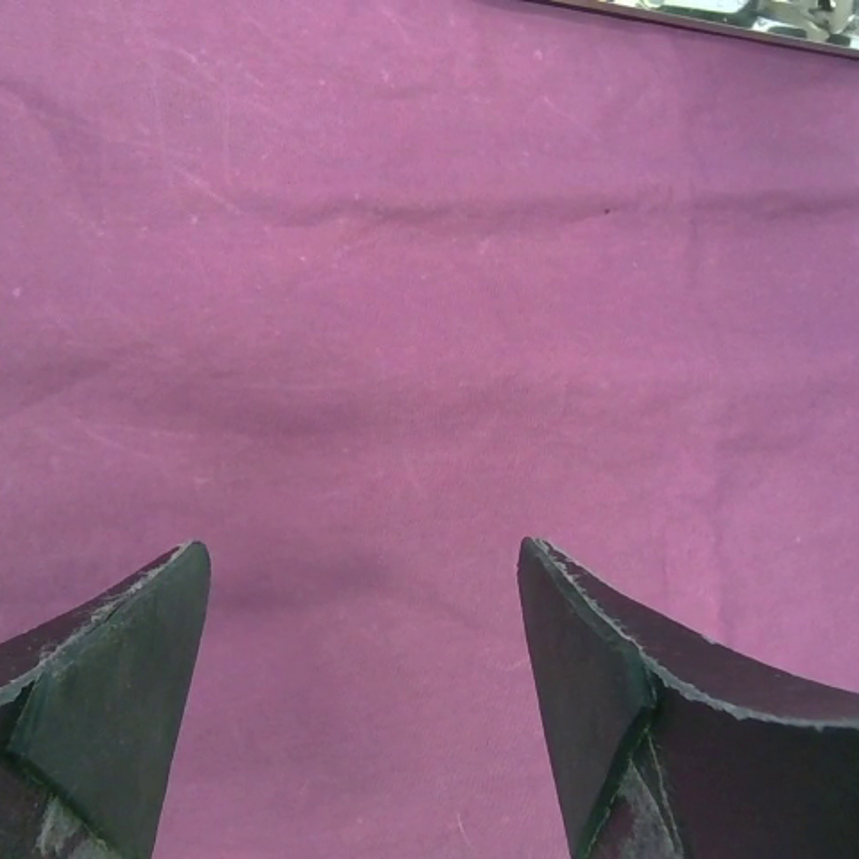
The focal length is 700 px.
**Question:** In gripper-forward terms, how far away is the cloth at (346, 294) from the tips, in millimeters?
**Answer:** 106 millimeters

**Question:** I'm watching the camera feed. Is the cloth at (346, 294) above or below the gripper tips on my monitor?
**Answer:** above

